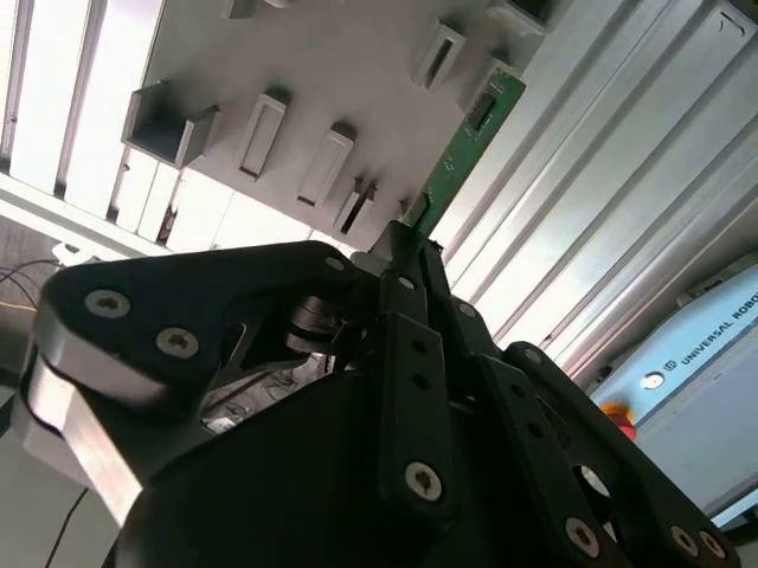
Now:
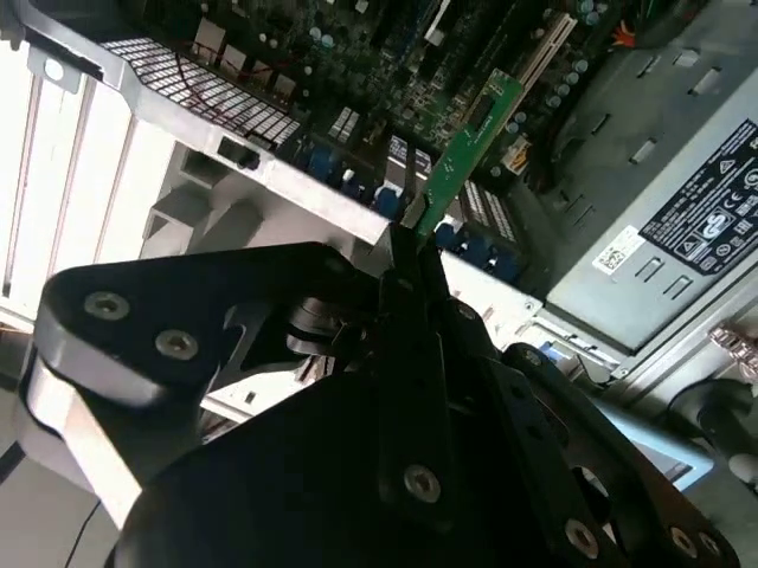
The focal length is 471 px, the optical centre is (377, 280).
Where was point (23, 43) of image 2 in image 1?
out of view
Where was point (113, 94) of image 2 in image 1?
out of view
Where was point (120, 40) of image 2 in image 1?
out of view
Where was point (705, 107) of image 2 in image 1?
out of view
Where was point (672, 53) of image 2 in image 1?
out of view
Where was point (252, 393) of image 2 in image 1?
hidden
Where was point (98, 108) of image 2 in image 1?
out of view
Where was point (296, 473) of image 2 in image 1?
on the gripper
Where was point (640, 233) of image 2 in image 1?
out of view
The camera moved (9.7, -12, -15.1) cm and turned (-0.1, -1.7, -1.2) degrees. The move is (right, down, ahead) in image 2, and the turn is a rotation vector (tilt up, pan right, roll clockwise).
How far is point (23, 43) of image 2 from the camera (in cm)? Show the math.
Same point in image 1: out of view, so can't triangulate
Estimated depth: about 21.6 cm
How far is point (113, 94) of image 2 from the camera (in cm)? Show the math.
Same point in image 1: out of view, so can't triangulate
Estimated depth: about 37.5 cm
